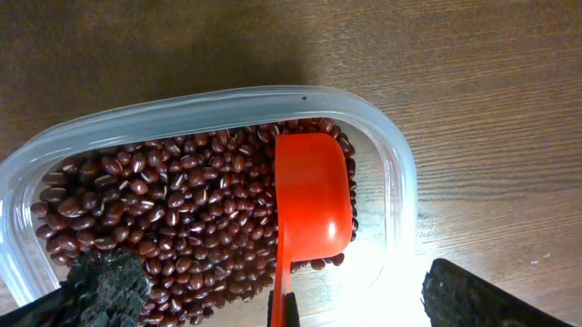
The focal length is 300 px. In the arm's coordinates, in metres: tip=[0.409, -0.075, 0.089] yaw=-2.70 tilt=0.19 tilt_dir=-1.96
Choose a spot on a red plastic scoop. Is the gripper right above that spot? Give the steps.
Red plastic scoop: at (312, 187)
Spot straight below the gripper: (273, 202)
Error right in the image ≈ 0.014 m
Error up in the image ≈ 0.016 m
Image right, in the arm's axes = (cos(yaw), sin(yaw)) = (cos(-2.70), sin(-2.70)) = (-0.904, -0.427)
Image up, in the arm's axes = (-sin(yaw), cos(yaw)) = (0.427, -0.904)
Move = error right × image right + error up × image up = 0.014 × (-0.904, -0.427) + 0.016 × (0.427, -0.904) = (-0.006, -0.020) m
Target = tip + move = (0.409, -0.075) + (-0.006, -0.020) = (0.403, -0.095) m
Distance to move = √((-0.006)² + (-0.020)²) = 0.021 m
Lined up (within 0.02 m)? 0.021 ≥ 0.02, so no
